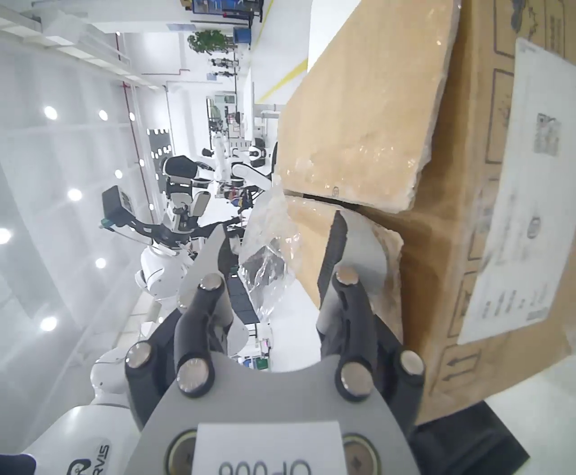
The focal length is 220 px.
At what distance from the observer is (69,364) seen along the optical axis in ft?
10.478

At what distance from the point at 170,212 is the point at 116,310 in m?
5.401

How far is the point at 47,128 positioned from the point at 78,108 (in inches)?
39.94

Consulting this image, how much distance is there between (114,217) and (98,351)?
5102mm

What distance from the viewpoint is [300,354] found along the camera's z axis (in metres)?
2.960

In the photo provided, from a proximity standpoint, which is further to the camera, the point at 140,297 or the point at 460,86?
the point at 140,297

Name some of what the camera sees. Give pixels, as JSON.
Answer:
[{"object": "white label", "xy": [512, 203]}]

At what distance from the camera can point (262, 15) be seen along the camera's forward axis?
12.837 ft

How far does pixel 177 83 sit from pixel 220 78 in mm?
1203

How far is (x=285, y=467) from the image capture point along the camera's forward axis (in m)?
0.042

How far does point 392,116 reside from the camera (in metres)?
0.090

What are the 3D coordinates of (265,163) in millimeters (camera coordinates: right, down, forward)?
(-284, -1378, 4366)

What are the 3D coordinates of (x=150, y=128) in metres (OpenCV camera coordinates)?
(-3.747, -3.001, 6.142)

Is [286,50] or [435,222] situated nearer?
[435,222]

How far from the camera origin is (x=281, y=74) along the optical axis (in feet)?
9.868

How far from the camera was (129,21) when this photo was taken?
394.0 centimetres

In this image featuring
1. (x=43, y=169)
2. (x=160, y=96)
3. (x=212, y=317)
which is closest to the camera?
(x=212, y=317)

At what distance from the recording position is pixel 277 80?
3200 millimetres
